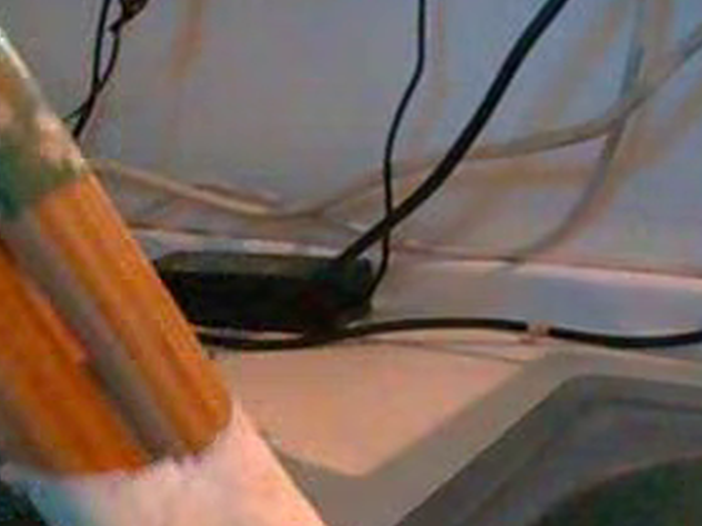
[request] Is the point at (693, 152) more distant from the camera than 0.2 meters?
[reply] Yes.
[request] Please determine whether the point at (210, 33) is closer to the camera than the point at (159, 524).
[reply] No.
[request] i need the depth for the point at (459, 28)
[reply] About 0.503 meters.
